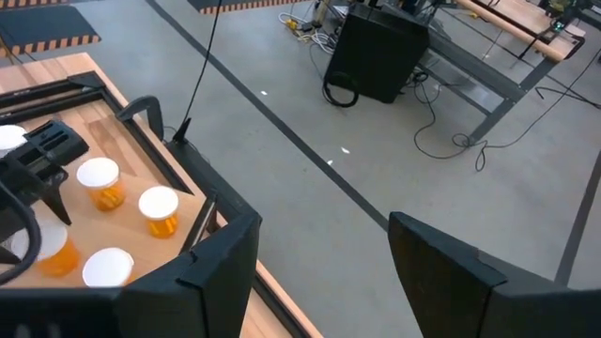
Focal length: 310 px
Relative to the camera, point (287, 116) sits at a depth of 2.11 meters.
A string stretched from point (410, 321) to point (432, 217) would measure 0.69 meters.
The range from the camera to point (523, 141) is 2.71 meters.
